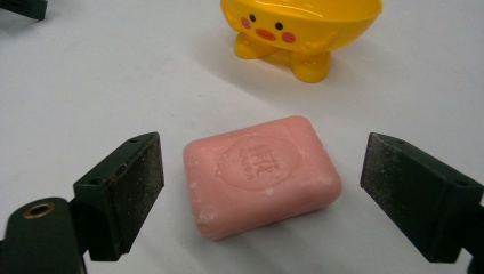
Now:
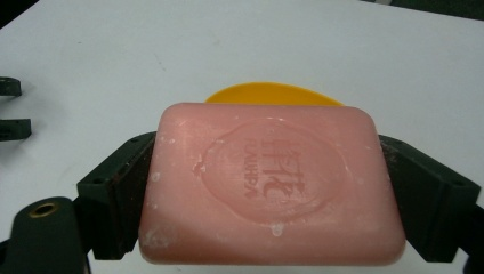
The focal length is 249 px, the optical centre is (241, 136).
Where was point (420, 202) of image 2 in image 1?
on the gripper
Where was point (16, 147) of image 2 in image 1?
[27, 26]
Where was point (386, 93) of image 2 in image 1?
[384, 17]
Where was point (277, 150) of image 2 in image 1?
moved
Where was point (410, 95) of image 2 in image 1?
[405, 20]
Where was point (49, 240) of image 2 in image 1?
on the gripper
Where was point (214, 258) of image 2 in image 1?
moved
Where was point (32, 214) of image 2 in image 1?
on the gripper
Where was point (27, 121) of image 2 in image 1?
[44, 4]
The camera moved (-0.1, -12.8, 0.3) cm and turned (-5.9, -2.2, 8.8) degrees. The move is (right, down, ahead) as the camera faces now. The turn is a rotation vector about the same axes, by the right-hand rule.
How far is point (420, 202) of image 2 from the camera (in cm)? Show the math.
Same point in image 1: it moves with the camera, so can't triangulate
Depth by eye ~ 6.9 cm
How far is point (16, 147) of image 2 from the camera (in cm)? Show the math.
Same point in image 1: (27, 26)
Lens distortion: small
Without the rotation = (27, 26) rotated by (5.9, 2.2, -8.8) degrees = (18, 33)
Shift in y = 33 - 147 = -114 px
Pixels from centre = 33 - 136 = -103 px
Depth = (focal length * move down - pixels from centre * move ahead) / shift = (249 * (-12.8) - (-103) * 0.3) / (-114) = (-3187.2 - (-30.9)) / (-114) = -3156.3 / (-114) = 27.7 cm
